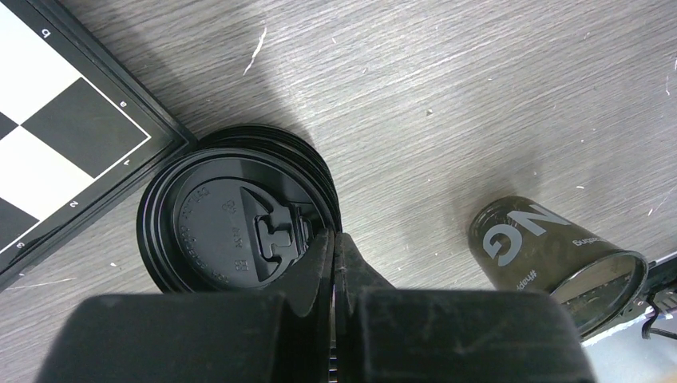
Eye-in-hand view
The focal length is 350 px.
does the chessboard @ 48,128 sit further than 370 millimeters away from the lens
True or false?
False
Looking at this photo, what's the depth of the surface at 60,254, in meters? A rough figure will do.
Close to 0.20 meters.
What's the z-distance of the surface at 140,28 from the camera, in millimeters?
Its depth is about 158 millimeters.
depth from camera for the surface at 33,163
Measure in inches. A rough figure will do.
Its depth is about 6 inches.
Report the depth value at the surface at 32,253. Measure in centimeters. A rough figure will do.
Maybe 18 centimeters.
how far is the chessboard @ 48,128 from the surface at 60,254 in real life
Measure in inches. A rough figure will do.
Around 4 inches.
